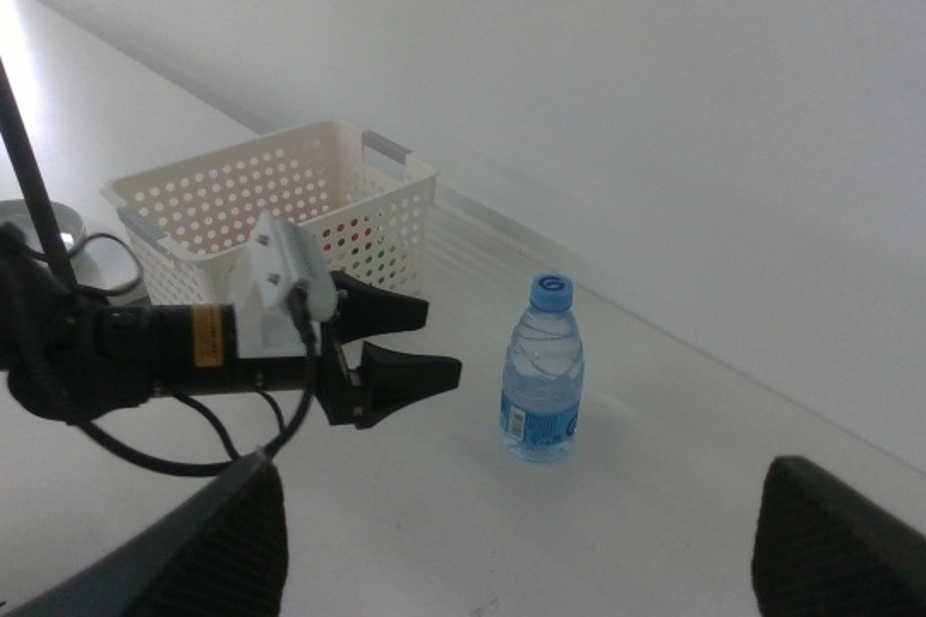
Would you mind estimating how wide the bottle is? 2.5 inches
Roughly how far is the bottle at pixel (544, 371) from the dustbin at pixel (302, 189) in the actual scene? 16.4 inches
